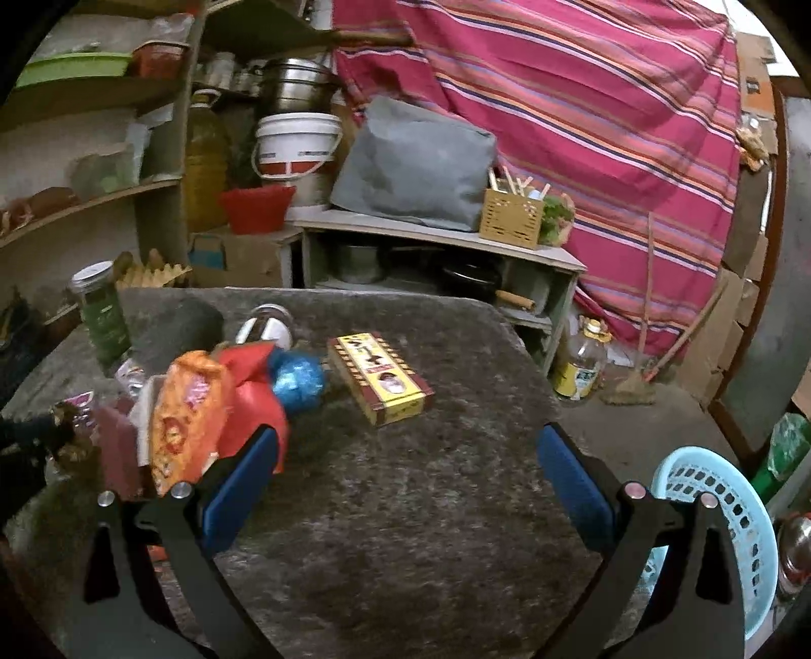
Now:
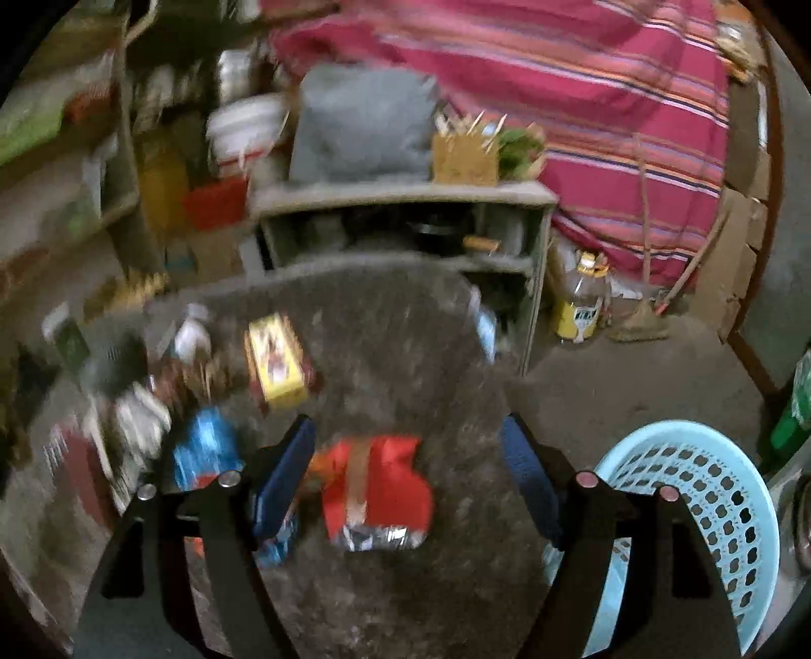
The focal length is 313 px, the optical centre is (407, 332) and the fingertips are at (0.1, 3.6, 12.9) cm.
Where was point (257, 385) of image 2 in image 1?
[370, 394]
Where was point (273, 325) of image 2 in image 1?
[368, 341]
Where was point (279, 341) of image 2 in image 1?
[382, 357]
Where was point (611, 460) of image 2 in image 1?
[656, 474]
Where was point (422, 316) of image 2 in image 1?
[503, 356]
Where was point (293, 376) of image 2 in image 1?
[411, 391]
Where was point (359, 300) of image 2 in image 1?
[439, 332]
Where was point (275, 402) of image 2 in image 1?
[392, 412]
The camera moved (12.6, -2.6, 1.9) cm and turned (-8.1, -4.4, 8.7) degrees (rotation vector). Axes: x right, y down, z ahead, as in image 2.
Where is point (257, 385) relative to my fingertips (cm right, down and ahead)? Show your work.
Match in image 1: (370, 394)
Lens distortion: too large to triangulate
Estimated depth: about 24.6 cm
Right of the camera: about -12.9 cm
Down from the camera: about 4.6 cm
From the fingertips = (right, down, depth) - fingertips = (-12.9, 4.6, 24.6) - (0.1, 3.6, 12.9) = (-13.0, 1.0, 11.7) cm
Between the fingers? no
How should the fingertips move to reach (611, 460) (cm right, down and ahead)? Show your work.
Match in image 1: (656, 474)
Lens distortion: too large to triangulate
Estimated depth: about 16.2 cm
Right of the camera: about 13.6 cm
Down from the camera: about 8.5 cm
From the fingertips = (right, down, depth) - fingertips = (13.6, 8.5, 16.2) - (0.1, 3.6, 12.9) = (13.5, 4.9, 3.3) cm
Between the fingers? no
